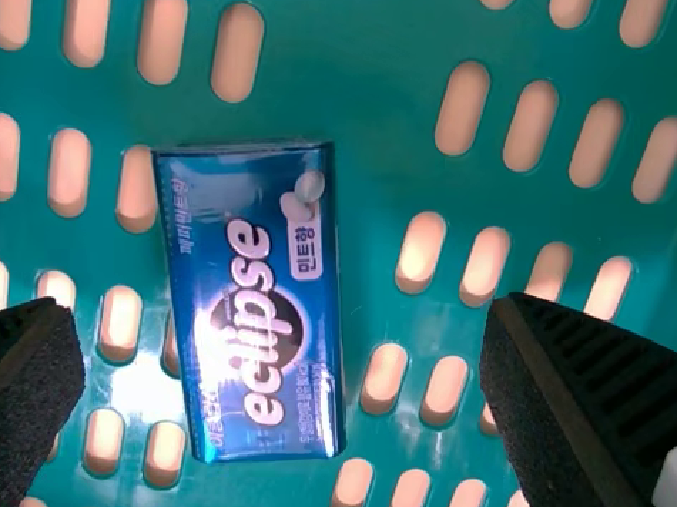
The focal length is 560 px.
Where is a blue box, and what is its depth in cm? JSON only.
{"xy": [252, 265], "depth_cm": 12.1}
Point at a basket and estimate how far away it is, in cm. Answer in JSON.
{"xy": [540, 100], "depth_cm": 13.7}
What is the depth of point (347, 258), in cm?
14.6
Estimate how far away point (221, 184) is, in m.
0.116
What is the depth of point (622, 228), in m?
0.147
